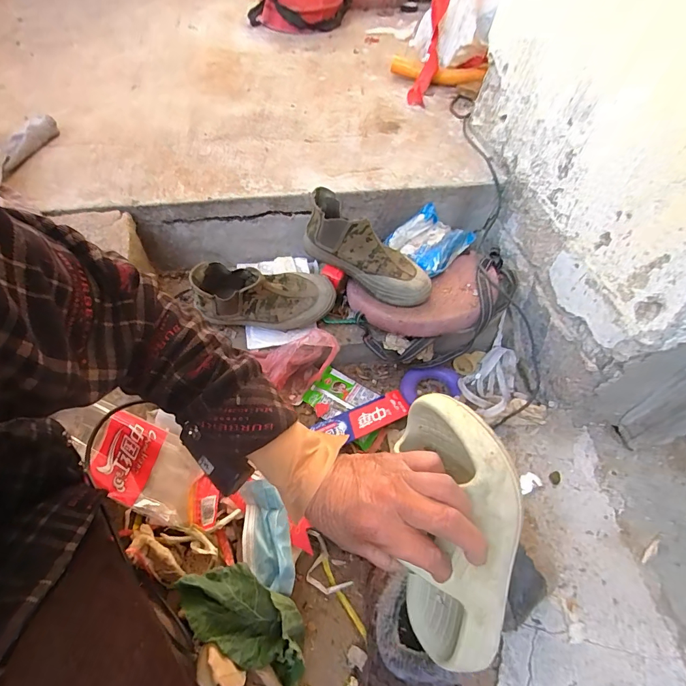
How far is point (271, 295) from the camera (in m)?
0.637
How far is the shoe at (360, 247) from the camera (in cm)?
67.1
